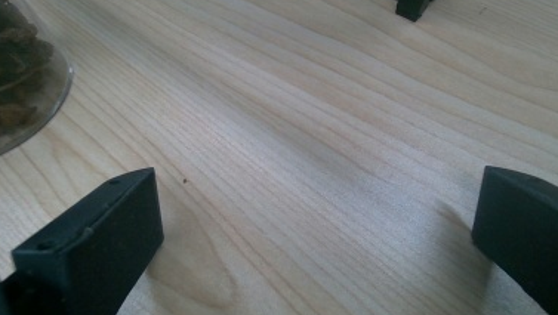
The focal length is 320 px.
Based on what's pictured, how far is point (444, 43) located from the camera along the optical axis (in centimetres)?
12.8

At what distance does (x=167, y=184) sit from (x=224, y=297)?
0.130 ft

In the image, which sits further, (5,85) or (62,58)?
(62,58)

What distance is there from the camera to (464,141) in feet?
0.355

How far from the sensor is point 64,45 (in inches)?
5.24

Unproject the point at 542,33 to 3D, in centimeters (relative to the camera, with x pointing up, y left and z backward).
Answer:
(5.1, -10.9, -13.0)

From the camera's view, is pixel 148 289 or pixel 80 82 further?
pixel 80 82

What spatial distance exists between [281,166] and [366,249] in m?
0.036

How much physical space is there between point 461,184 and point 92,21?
0.520ft

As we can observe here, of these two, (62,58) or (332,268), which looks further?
(62,58)

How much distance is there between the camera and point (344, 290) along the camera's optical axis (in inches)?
3.48

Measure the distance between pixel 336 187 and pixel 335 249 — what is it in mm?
19

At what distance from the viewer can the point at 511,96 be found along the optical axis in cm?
11.6

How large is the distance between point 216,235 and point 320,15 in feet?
0.330

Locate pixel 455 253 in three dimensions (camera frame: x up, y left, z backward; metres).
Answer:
(-0.028, -0.051, -0.092)

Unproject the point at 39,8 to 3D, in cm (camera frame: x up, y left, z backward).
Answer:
(6.7, 10.7, -14.4)

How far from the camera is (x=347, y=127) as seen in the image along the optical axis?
0.367ft

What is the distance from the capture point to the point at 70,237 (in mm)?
55

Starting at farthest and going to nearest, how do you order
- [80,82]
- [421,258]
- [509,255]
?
[80,82]
[421,258]
[509,255]

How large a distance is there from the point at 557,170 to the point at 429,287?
2.36 inches

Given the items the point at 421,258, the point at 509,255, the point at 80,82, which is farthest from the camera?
the point at 80,82

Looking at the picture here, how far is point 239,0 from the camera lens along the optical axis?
143 millimetres

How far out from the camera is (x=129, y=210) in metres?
0.070
